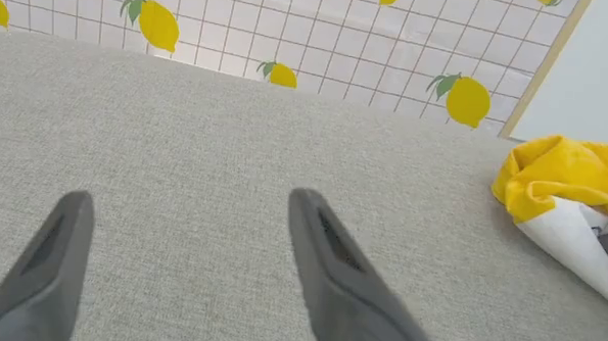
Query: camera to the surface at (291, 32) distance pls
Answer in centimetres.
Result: 92.5 cm
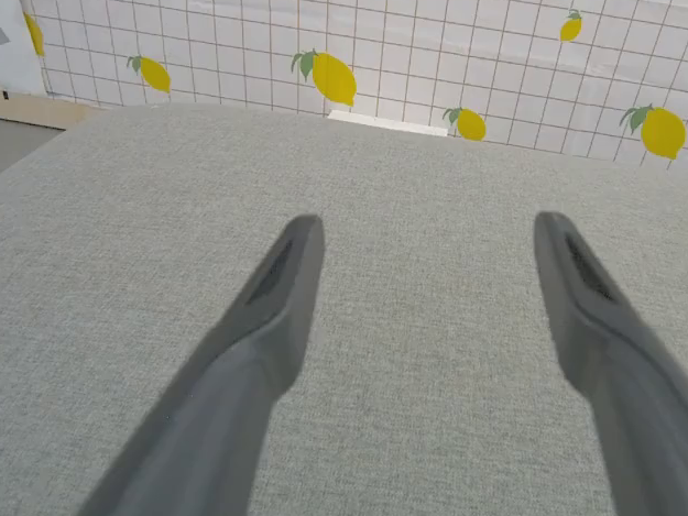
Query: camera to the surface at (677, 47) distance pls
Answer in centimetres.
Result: 76.4 cm
